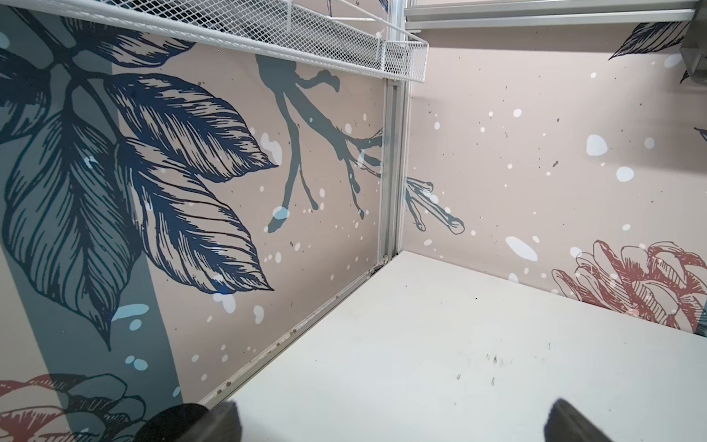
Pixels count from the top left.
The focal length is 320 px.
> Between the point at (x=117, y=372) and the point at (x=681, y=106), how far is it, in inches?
29.7 inches
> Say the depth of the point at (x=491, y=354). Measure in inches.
15.4 inches
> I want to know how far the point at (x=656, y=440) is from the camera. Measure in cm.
27.9 centimetres
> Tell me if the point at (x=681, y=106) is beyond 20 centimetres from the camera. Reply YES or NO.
YES
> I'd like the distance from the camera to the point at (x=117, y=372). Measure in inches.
12.6 inches
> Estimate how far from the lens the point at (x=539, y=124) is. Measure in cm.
51.8 centimetres
